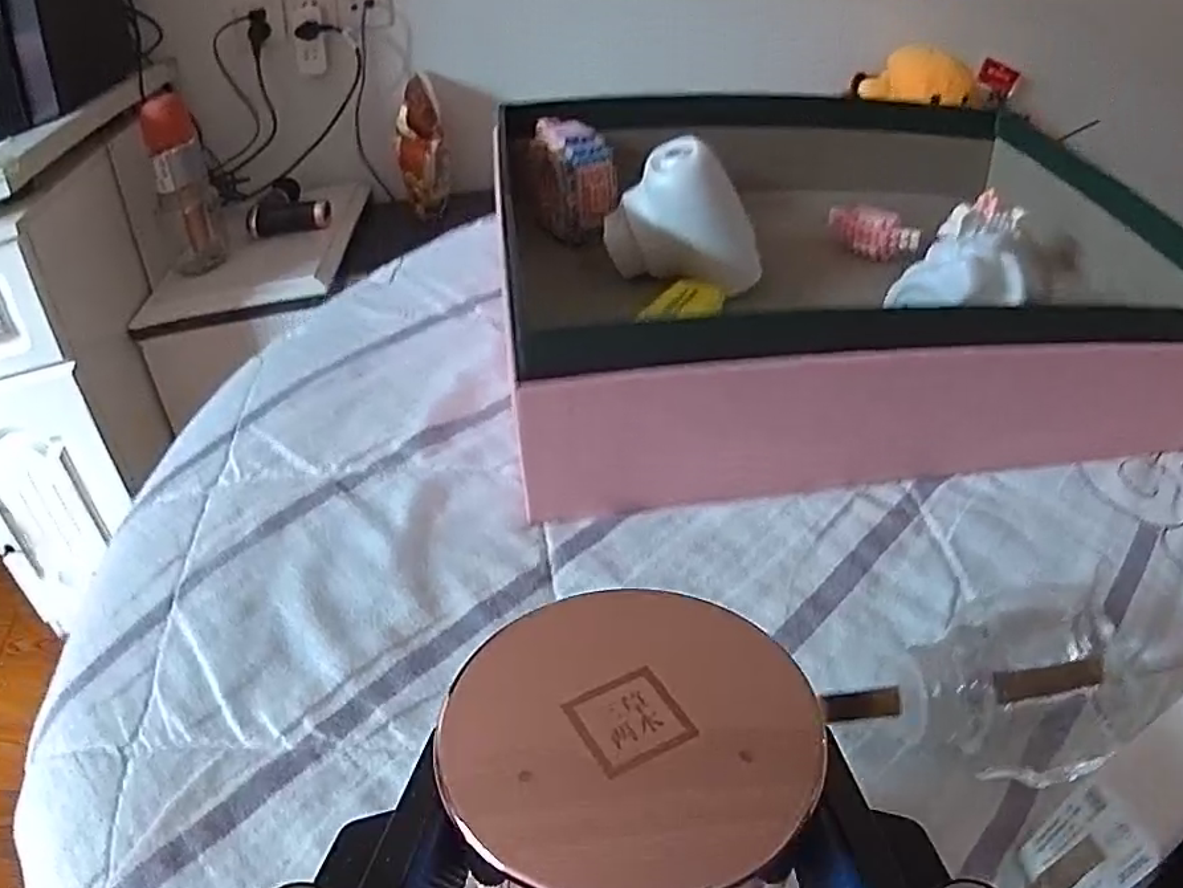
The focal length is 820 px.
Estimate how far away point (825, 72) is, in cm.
118.8
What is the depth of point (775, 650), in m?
0.101
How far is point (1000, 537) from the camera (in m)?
0.222
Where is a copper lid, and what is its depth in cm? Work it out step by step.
Position in the image: (631, 750)
Edges: (435, 748), (825, 748)
Span in pixels = 825 - 435 = 390 px
Physical span ~ 4.6 cm
Distance = focal length * physical span / span in pixels = 820 * 4.6 / 390 = 9.7 cm
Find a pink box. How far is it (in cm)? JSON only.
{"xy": [792, 391], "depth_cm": 21.1}
